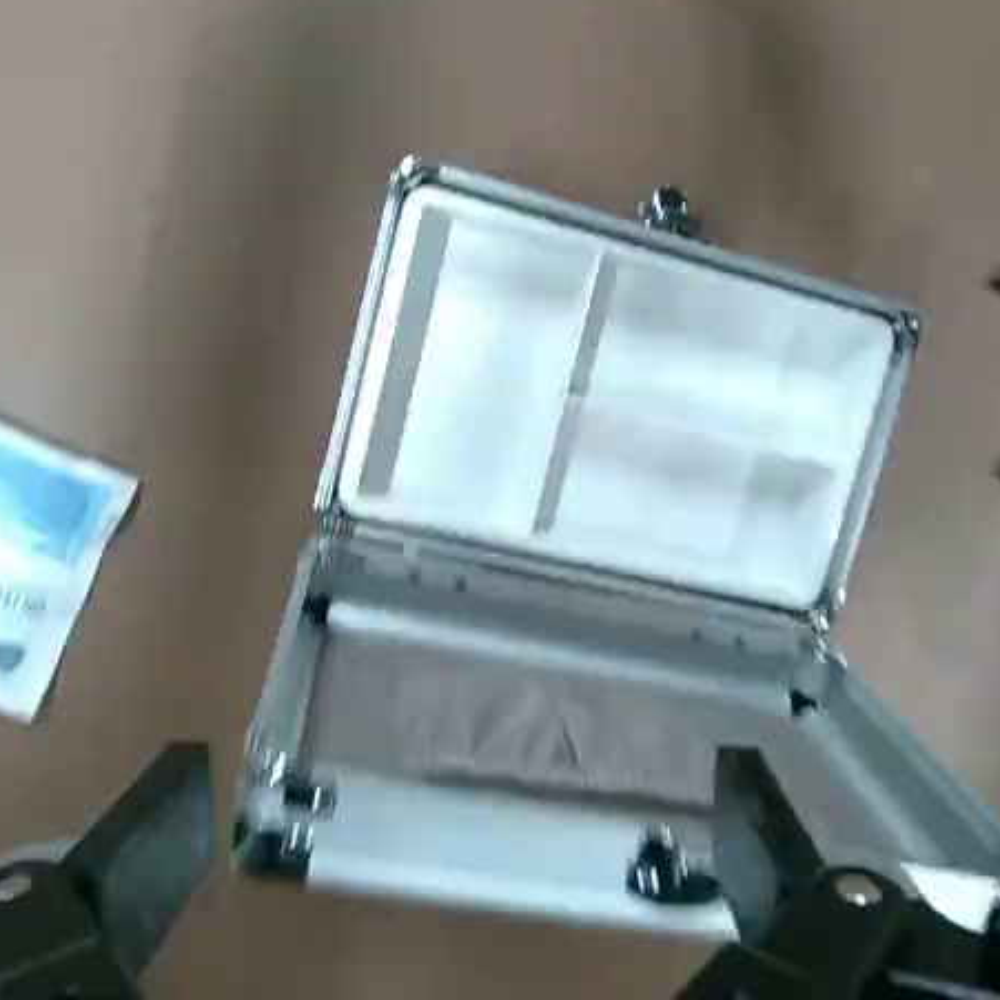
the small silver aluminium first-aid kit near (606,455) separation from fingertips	27.3 centimeters
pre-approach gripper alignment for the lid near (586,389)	Right: 3.8 centimeters / up: 6.1 centimeters
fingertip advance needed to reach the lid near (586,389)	26.3 centimeters
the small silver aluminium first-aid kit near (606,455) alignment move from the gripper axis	Right: 4.8 centimeters / up: 2.9 centimeters
